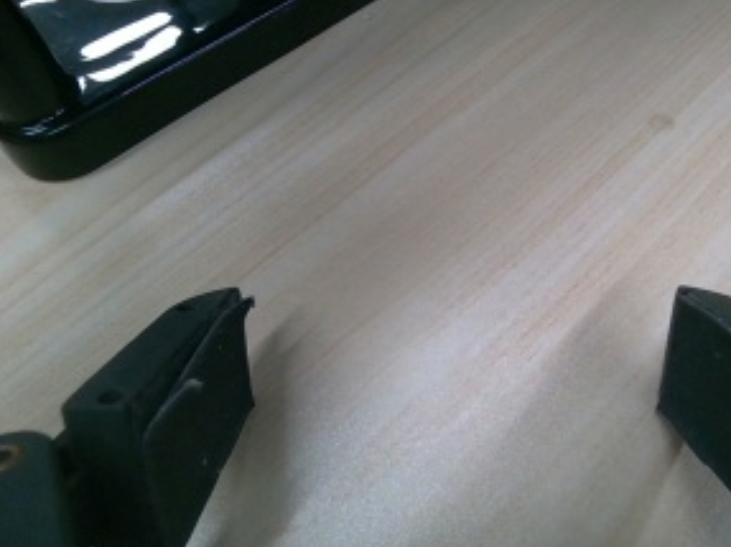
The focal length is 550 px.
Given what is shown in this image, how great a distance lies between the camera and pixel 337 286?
0.117m

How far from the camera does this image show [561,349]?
10.7cm

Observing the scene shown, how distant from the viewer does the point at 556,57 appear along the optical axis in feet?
0.489

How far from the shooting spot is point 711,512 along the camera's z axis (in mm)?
91

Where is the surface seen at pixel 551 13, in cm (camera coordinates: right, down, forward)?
(5.4, -7.5, 15.8)

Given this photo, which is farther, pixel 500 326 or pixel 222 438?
pixel 500 326

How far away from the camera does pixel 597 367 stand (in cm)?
10.5

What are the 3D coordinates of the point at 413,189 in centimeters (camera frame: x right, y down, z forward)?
(1.1, -1.9, 12.9)

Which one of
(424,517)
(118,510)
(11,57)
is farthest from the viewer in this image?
(11,57)

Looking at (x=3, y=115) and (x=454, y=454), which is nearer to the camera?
(x=454, y=454)

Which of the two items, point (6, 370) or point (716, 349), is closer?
point (716, 349)

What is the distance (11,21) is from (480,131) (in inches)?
3.95

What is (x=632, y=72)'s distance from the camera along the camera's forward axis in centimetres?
14.5

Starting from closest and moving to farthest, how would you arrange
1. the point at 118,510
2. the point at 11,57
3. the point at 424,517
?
the point at 118,510 → the point at 424,517 → the point at 11,57

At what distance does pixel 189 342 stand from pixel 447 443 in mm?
50

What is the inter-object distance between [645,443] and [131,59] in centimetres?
13.9

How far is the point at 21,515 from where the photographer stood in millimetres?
53

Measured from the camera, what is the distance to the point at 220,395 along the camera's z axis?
8.2 cm

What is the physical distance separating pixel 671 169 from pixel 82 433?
13.1 cm

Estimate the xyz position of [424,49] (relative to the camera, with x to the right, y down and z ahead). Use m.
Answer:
(0.016, -0.062, 0.152)

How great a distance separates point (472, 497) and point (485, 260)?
4.9cm

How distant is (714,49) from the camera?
14.8cm

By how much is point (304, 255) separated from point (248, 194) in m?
0.022
